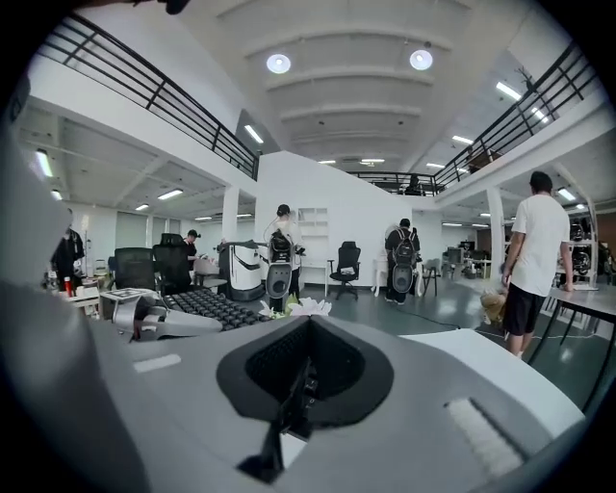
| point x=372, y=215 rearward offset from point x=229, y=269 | 0.82 m |
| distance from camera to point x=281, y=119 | 4.61 m |
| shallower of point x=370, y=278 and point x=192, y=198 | point x=370, y=278 |
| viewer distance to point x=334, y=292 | 2.95 m |
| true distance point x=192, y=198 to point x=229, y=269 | 3.18 m |
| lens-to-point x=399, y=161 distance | 6.00 m |
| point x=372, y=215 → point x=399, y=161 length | 5.45 m |
